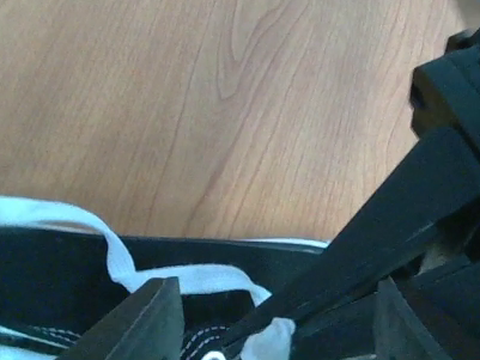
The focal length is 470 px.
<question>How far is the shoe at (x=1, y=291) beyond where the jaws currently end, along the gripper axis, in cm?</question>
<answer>3.9 cm.</answer>
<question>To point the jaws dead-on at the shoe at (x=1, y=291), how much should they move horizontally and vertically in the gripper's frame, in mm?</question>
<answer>Left: 87 mm, then down: 33 mm.</answer>
